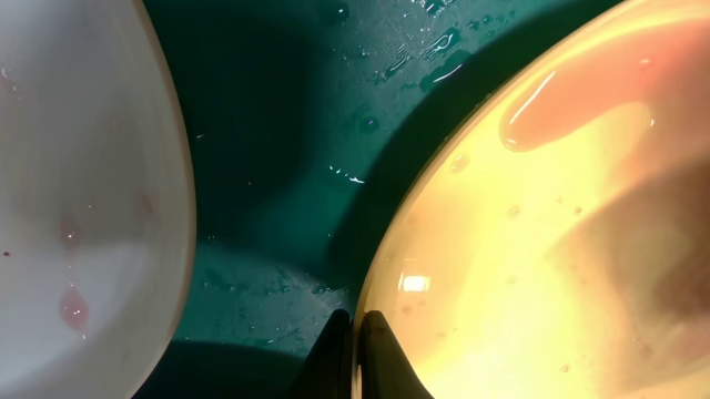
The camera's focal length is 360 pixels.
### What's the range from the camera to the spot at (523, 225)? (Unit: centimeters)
~10 cm

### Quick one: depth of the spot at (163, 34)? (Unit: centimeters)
~8 cm

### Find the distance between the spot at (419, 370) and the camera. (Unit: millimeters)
~115 mm

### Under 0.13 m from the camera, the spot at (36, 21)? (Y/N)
Y

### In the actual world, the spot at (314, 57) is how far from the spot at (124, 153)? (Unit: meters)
~0.05 m

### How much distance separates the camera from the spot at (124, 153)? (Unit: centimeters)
~8 cm

